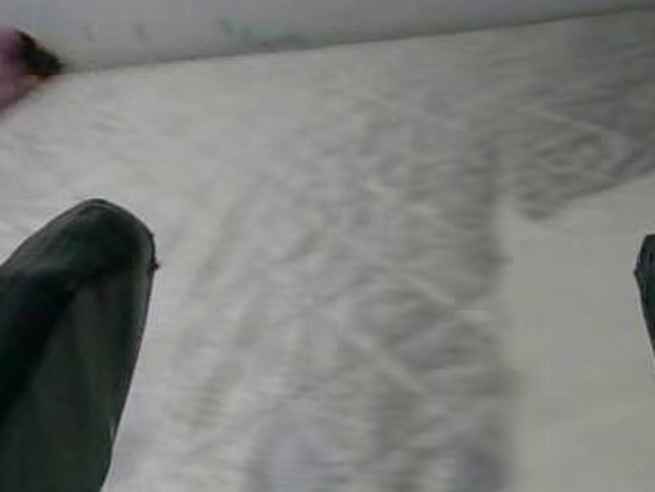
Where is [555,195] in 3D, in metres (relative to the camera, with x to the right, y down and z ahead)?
(0.259, -0.057, 0.844)

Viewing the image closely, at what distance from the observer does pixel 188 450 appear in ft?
2.052

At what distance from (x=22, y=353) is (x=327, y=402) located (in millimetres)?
590

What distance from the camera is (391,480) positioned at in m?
0.566

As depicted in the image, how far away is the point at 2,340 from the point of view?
0.221 feet

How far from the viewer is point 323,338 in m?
0.712

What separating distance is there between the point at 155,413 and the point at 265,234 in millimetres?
281

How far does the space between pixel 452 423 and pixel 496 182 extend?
37.4 centimetres

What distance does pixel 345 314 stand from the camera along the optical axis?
734 mm

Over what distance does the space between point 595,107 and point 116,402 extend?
1001mm

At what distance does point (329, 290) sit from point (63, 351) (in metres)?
0.701

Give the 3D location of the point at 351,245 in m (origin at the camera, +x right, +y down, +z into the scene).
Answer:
(0.027, -0.001, 0.833)

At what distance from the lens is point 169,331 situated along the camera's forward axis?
76.2 centimetres

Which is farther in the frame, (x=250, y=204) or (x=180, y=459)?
(x=250, y=204)

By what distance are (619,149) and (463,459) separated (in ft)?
1.626

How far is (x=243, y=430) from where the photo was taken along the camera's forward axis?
0.634 metres

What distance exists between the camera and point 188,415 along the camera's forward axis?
65.8 cm

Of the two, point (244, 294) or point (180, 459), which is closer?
point (180, 459)

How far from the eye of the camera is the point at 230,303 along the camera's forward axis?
78.2 centimetres

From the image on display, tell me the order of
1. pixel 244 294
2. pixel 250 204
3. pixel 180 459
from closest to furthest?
pixel 180 459
pixel 244 294
pixel 250 204

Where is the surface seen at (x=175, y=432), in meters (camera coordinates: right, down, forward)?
(-0.129, 0.158, 0.646)

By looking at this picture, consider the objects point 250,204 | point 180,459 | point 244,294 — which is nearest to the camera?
point 180,459
